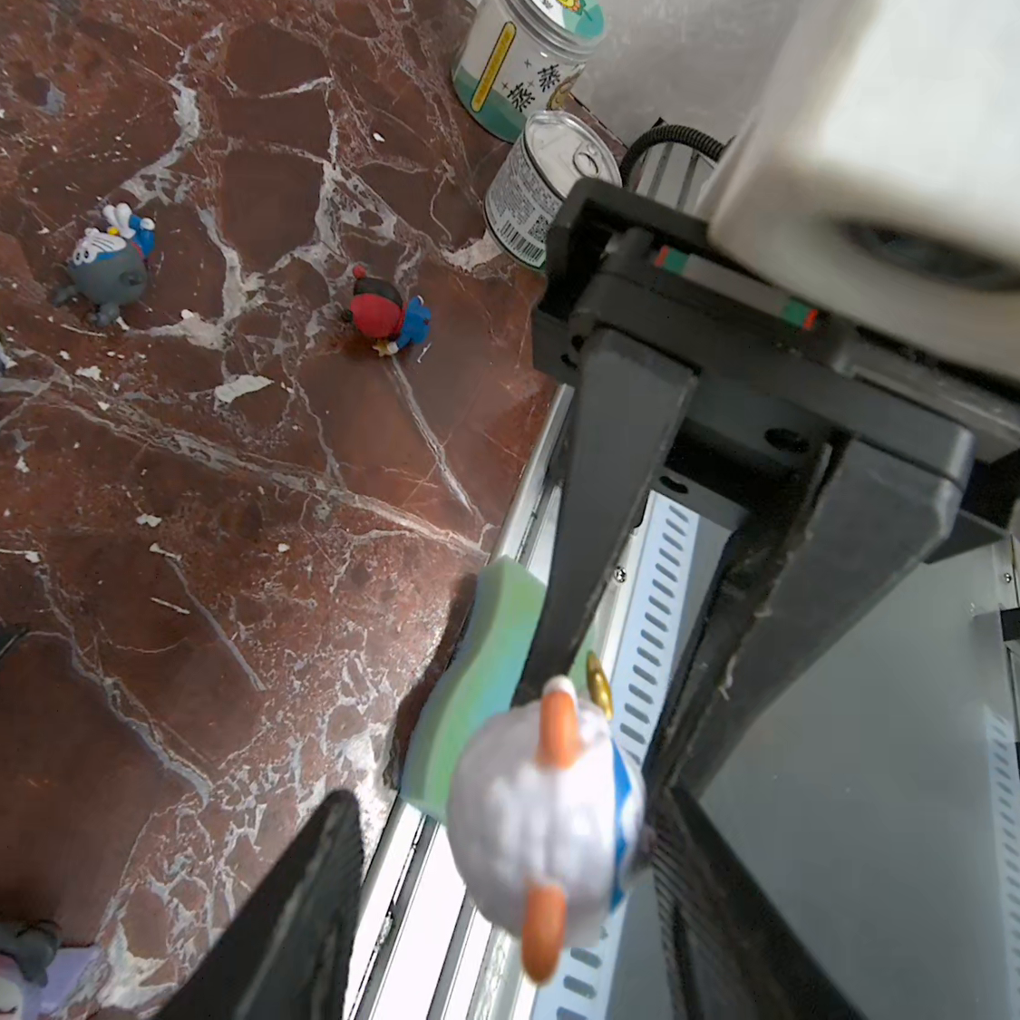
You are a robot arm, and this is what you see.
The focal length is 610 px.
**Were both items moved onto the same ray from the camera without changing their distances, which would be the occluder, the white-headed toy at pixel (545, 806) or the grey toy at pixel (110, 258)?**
The white-headed toy

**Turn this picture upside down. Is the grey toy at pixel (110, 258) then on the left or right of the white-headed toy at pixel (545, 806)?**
Right

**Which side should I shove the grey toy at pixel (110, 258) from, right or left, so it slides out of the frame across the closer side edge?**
Right

